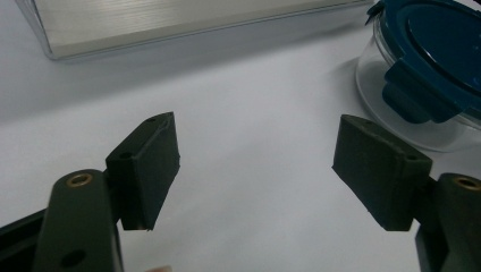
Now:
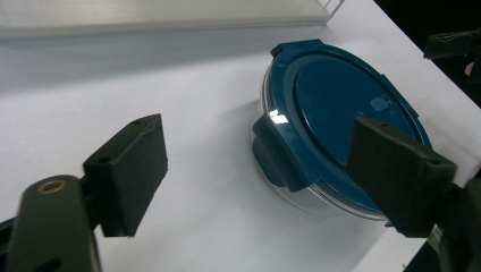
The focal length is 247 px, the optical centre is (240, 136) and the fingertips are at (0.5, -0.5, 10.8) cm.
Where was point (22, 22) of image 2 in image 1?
[73, 38]
